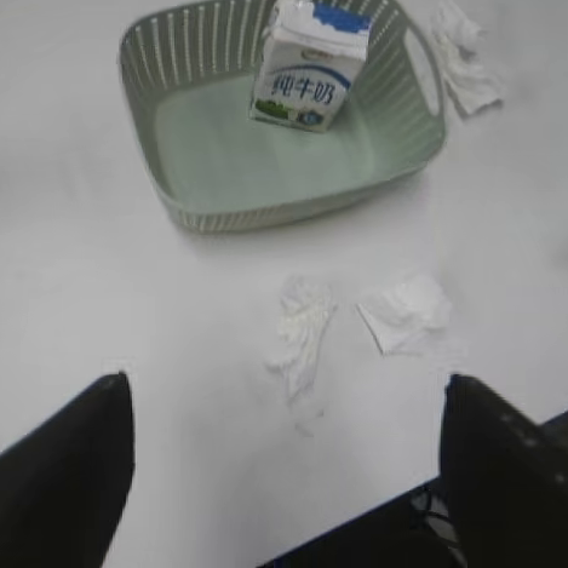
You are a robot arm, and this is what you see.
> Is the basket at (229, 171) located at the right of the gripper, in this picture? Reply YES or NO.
NO
